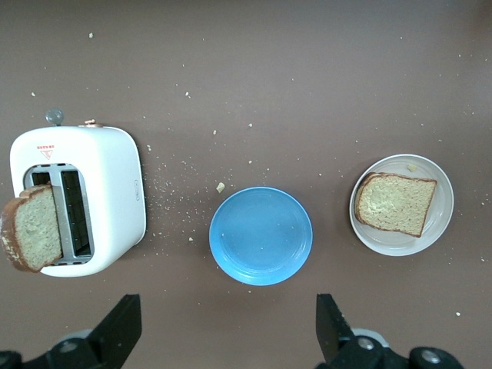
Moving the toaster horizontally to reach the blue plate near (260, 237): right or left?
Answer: right
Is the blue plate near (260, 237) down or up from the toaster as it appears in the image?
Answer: down
